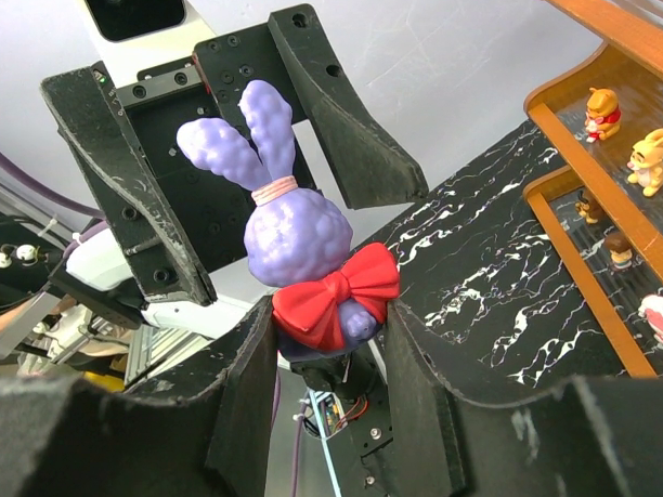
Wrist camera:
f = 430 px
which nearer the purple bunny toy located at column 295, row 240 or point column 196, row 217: The purple bunny toy located at column 295, row 240.
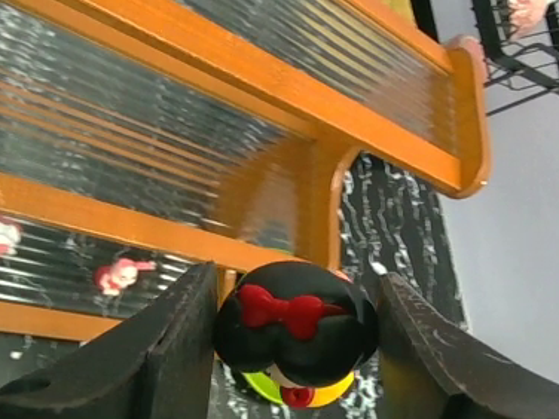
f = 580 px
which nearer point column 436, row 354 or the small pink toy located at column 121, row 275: Point column 436, row 354.
